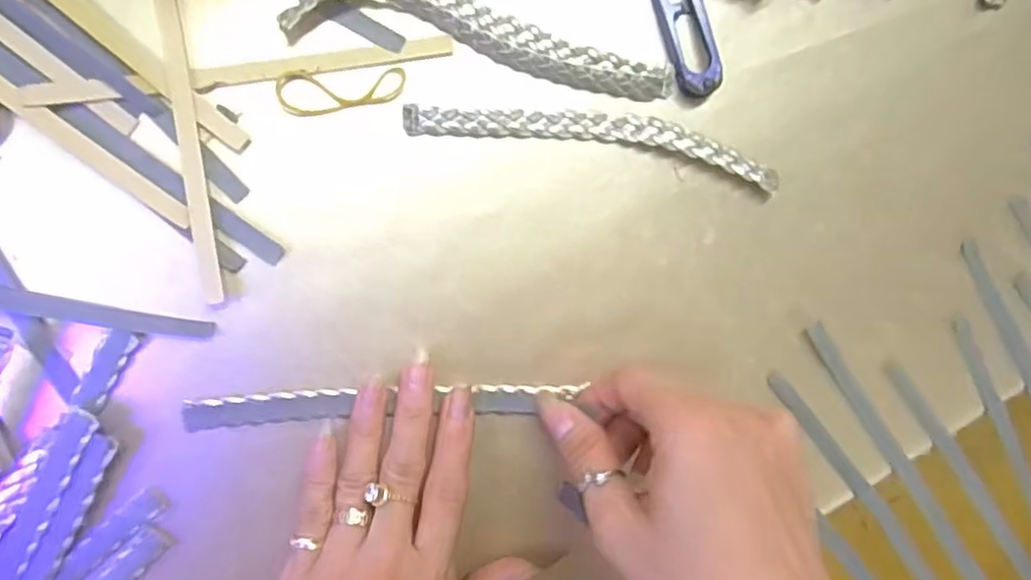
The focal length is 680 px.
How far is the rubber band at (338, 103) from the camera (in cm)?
29.2
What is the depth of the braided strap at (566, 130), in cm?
30.4
